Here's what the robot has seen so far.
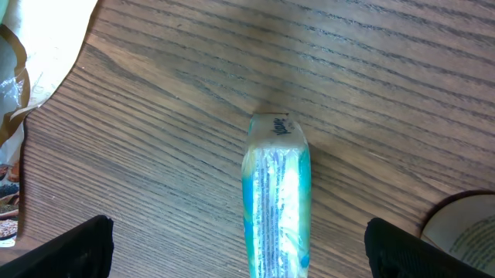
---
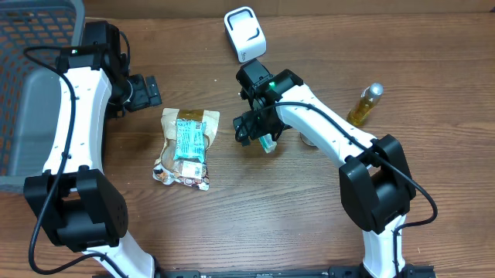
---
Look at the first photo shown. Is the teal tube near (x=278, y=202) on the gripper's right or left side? right
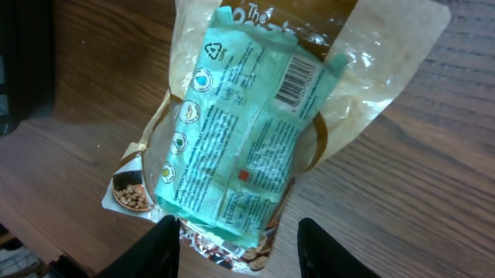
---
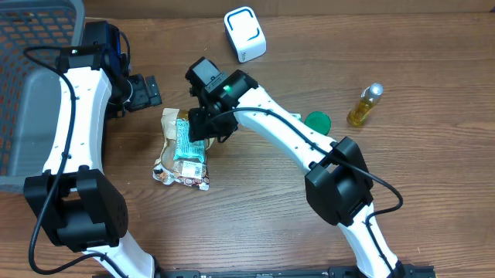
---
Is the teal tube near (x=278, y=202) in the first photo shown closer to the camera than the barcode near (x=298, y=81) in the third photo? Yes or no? Yes
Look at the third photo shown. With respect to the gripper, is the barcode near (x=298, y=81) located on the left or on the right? right
